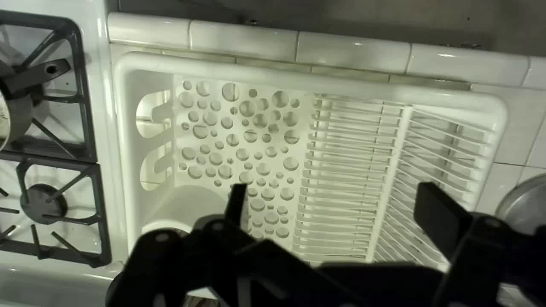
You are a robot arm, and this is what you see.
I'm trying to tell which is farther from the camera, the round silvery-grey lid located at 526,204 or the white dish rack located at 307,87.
I think the round silvery-grey lid.

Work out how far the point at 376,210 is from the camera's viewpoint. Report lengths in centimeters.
Estimated at 51.2 cm.

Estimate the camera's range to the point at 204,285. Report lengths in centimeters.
That's 11.7 cm.

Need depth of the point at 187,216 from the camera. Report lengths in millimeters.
462 mm from the camera.

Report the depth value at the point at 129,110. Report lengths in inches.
15.3 in or so.

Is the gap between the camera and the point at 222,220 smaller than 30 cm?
yep

